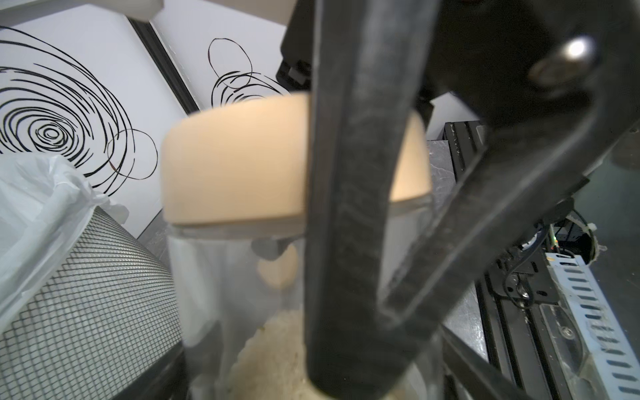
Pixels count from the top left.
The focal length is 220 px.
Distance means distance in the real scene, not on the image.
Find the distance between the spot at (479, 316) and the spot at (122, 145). roughly 777 mm
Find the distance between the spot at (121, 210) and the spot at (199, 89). roughly 570 mm
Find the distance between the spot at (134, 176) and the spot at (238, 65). roughly 377 mm
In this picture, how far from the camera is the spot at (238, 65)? Roughly 582 mm.
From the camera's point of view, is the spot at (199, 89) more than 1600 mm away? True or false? False
